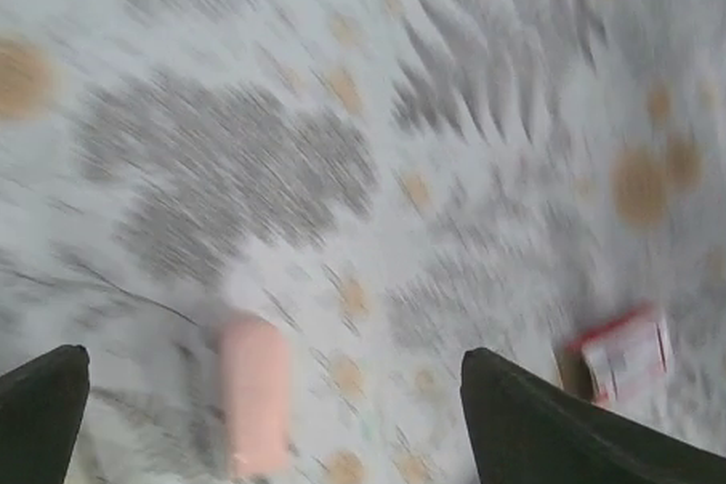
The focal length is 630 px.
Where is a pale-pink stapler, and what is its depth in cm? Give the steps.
Location: (255, 350)
Edges: (253, 315), (261, 475)
Span in the image = √((261 - 253)² + (475 - 315)²) = 160 px
Real span ≈ 6.1 cm
Distance = focal length · real span / span in the image = 630 · 6.1 / 160 = 24.0 cm
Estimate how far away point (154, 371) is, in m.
0.249
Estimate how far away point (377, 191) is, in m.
0.290
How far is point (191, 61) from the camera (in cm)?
25.9
